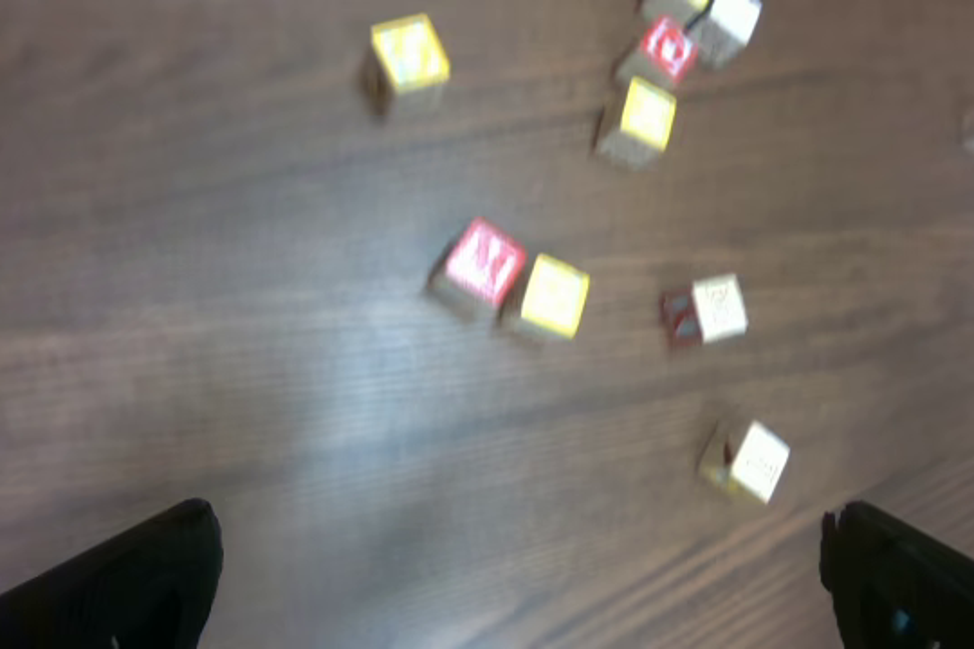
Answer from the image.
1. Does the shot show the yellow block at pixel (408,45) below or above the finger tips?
In the shot, the yellow block at pixel (408,45) is above the finger tips.
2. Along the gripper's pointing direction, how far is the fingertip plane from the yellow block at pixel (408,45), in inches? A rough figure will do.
Roughly 9 in.
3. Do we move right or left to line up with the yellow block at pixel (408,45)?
I'm going with left.
